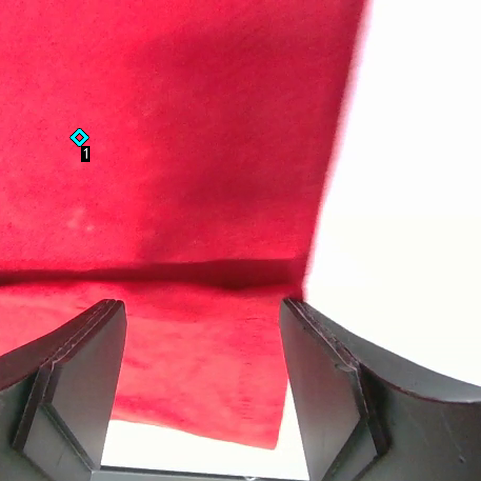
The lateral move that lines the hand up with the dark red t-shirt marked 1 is 35 mm to the left.
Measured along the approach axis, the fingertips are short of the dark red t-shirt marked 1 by 27 mm.
